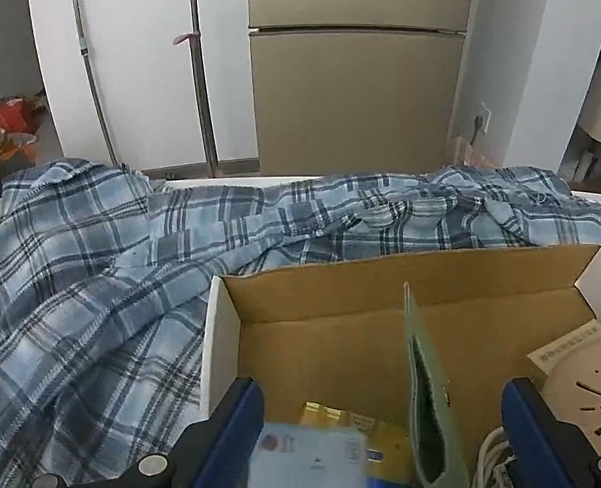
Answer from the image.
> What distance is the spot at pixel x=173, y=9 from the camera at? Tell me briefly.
Estimated at 122.8 centimeters.
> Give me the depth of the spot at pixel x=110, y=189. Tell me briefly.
I'd say 32.1 centimeters.
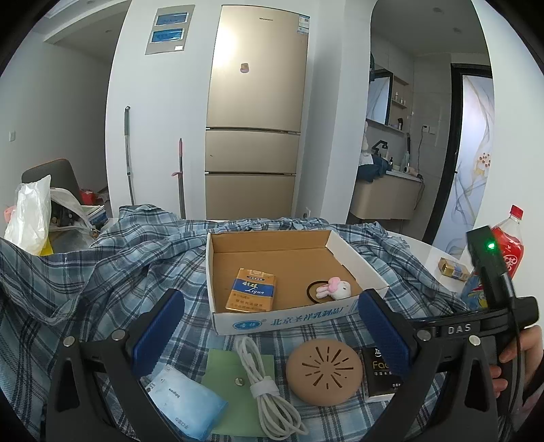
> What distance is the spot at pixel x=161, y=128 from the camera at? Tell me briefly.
Estimated at 130.0 centimeters.
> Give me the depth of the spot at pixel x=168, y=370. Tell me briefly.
I'd say 14.1 centimeters.
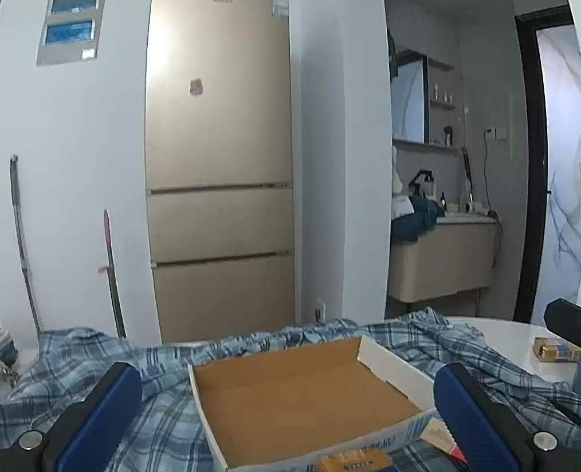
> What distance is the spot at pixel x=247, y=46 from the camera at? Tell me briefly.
Estimated at 113.9 centimeters.
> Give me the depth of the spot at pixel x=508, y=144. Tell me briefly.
I'd say 186.6 centimeters.
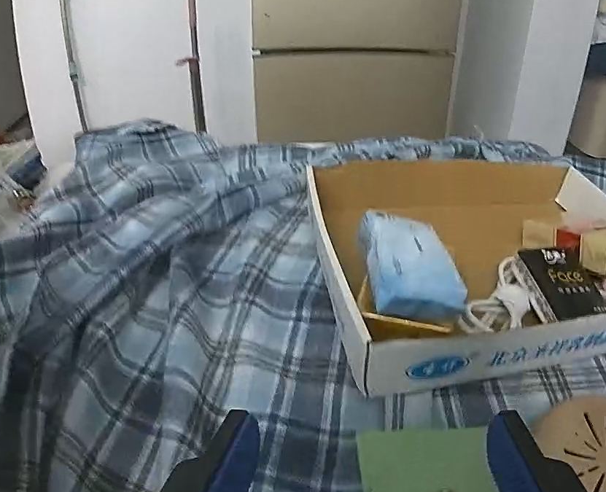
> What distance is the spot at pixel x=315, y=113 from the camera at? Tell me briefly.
Estimated at 115.2 centimeters.
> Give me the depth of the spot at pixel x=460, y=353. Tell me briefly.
I'd say 19.3 centimeters.
